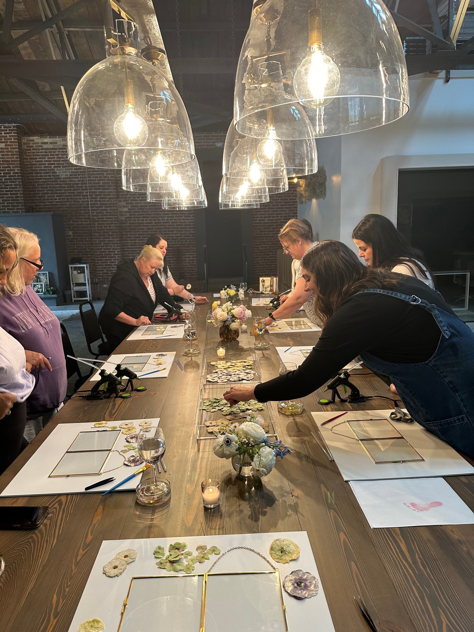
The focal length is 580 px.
Query: Any idea how wide the white rose bouquet near 249,445 is? [m] Answer in JSON.
Result: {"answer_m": 0.19}
Query: How much distance lies between the black long-sleeve top near 361,335 and the white rose bouquet near 249,445, point to point? [m] Answer in JSON.
Result: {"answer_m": 0.49}
Query: What would you say the width of the clear wine glass near 289,403 is? [m] Answer in JSON.
Result: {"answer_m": 0.08}
Query: between the clear wine glass near 289,403 and the white rose bouquet near 249,445 which is further from camera
Answer in JSON.
Result: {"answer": "clear wine glass"}
